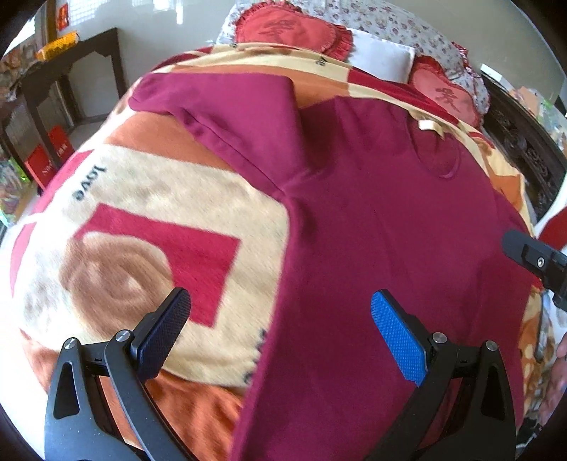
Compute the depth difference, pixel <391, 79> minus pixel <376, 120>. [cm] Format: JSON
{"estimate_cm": 32.4}

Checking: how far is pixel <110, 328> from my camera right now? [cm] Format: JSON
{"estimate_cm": 12.7}

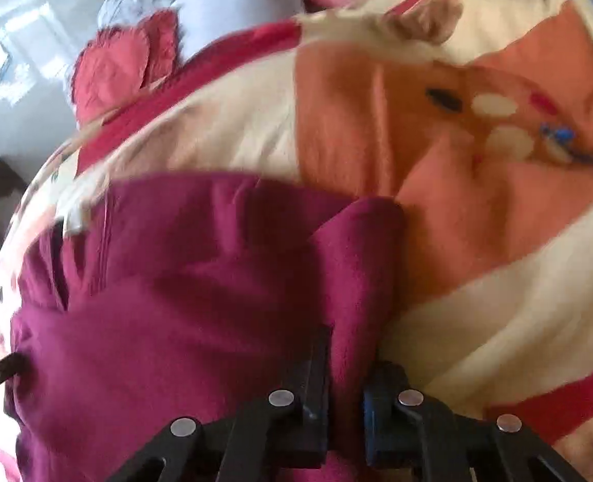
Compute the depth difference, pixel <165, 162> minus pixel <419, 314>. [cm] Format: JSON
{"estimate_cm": 9.5}

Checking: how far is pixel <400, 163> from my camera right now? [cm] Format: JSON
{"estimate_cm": 14.4}

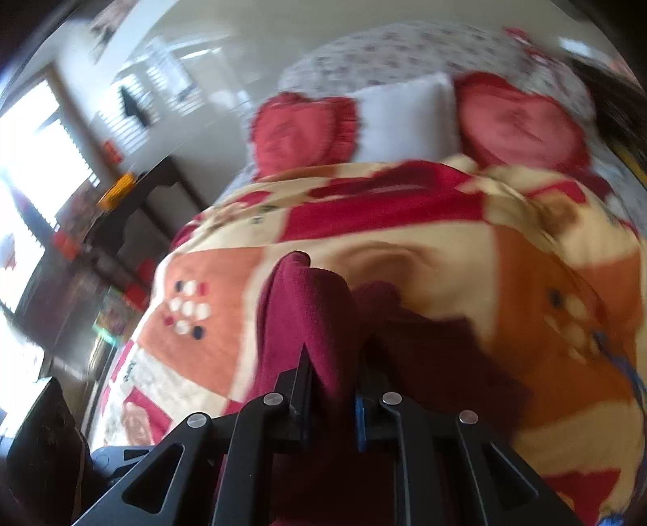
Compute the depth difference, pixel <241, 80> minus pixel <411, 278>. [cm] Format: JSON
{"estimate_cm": 65.5}

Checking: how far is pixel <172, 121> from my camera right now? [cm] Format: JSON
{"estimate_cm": 114.4}

